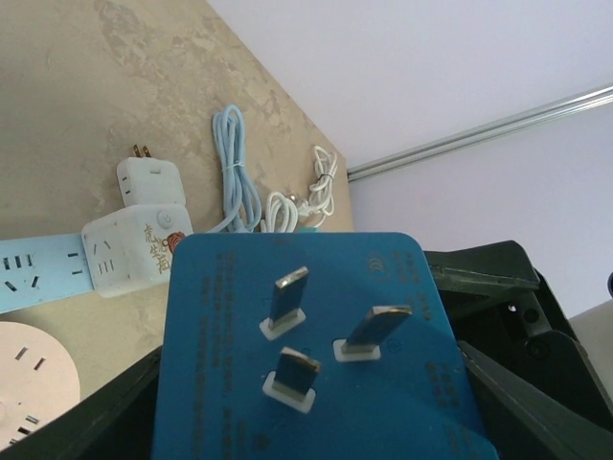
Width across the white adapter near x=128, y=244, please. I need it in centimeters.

Looks like 7cm.

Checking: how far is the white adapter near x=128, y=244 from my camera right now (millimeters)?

Roughly 249mm.

